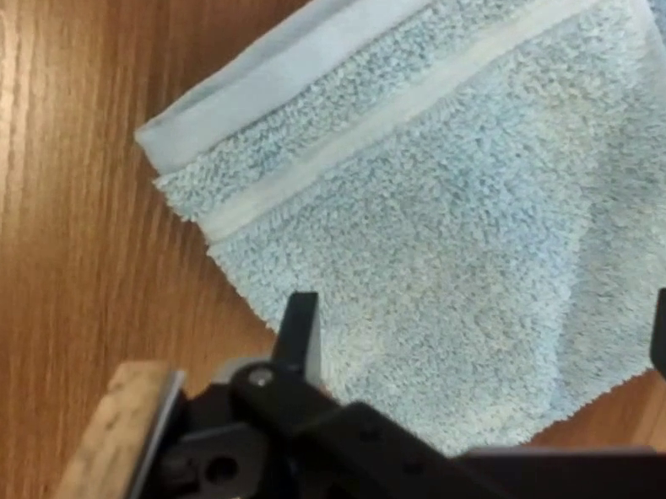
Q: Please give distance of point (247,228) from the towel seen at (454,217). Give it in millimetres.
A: ~67 millimetres
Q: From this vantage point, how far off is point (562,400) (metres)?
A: ~0.242 metres
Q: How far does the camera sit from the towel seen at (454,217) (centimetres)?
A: ~20.2 centimetres
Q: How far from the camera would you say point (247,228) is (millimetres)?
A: ~196 millimetres
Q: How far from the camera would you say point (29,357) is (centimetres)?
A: ~21.9 centimetres
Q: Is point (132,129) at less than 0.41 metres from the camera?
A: yep
